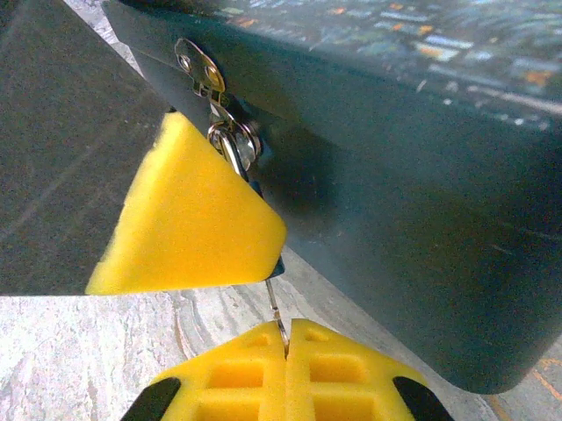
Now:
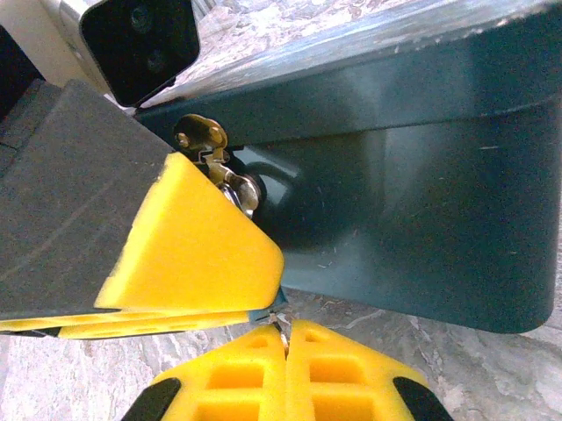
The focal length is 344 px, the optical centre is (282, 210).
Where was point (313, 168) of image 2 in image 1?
moved
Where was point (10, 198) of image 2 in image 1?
out of view
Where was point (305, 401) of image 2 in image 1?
on the gripper
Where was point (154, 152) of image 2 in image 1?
moved
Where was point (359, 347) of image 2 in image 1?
on the gripper
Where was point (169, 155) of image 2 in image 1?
moved
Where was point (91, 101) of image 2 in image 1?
moved
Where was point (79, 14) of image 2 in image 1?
out of view
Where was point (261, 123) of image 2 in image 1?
moved
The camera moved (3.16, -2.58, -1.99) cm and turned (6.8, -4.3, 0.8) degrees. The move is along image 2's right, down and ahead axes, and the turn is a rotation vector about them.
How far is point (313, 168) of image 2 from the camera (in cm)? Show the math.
In image 1: it moved, so can't triangulate
Estimated depth ≈ 9.2 cm
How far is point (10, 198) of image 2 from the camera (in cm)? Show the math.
In image 1: out of view, so can't triangulate
Estimated depth ≈ 6.3 cm
